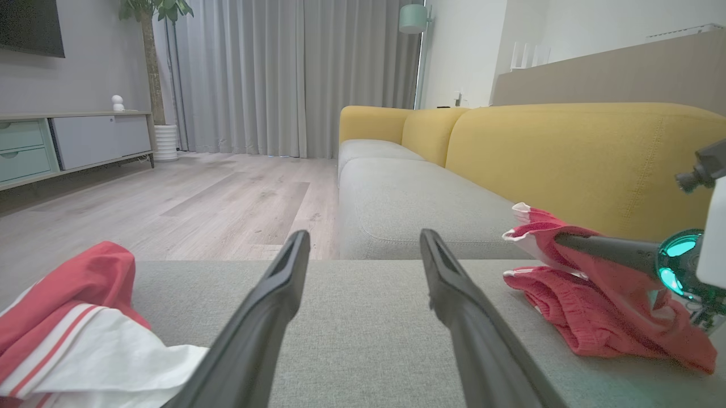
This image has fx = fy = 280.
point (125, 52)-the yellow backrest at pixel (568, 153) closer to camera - The yellow backrest at pixel (568, 153)
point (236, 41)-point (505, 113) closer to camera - Point (505, 113)
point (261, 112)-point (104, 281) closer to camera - Point (104, 281)
